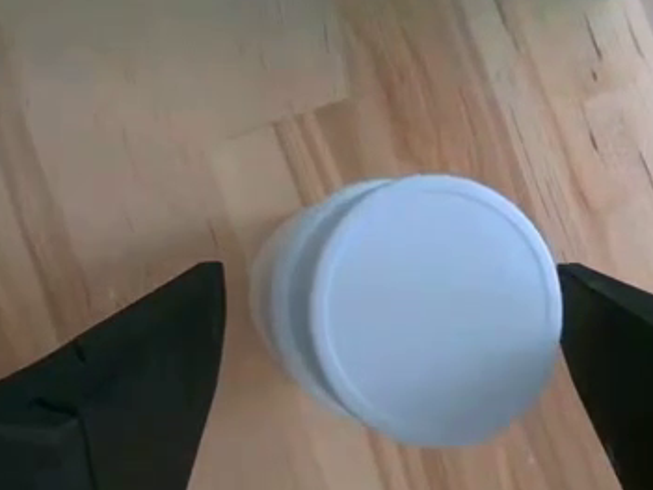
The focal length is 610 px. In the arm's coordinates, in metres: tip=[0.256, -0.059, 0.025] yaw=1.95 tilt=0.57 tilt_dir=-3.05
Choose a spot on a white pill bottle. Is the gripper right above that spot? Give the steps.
White pill bottle: at (413, 302)
Going straight down, the gripper lands at: (398, 288)
Offset right in the image ≈ -0.005 m (as if seen from straight overhead; perspective puts the point's pixel right of the landing spot)
Offset up in the image ≈ -0.002 m
Image right, in the arm's axes = (cos(yaw), sin(yaw)) = (cos(1.95), sin(1.95)) = (-0.370, 0.929)
Image up, in the arm's axes = (-sin(yaw), cos(yaw)) = (-0.929, -0.370)
Move = offset right * image right + offset up * image up = -0.005 * (-0.370, 0.929) + (-0.002) * (-0.929, -0.370) = (0.004, -0.004) m
New position = tip + move = (0.256, -0.059) + (0.004, -0.004) = (0.260, -0.063) m
Distance to move = sqrt(0.004^2 + (-0.004)^2) = 0.006 m
Lined up (within 0.02 m)? 0.006 < 0.02, so yes
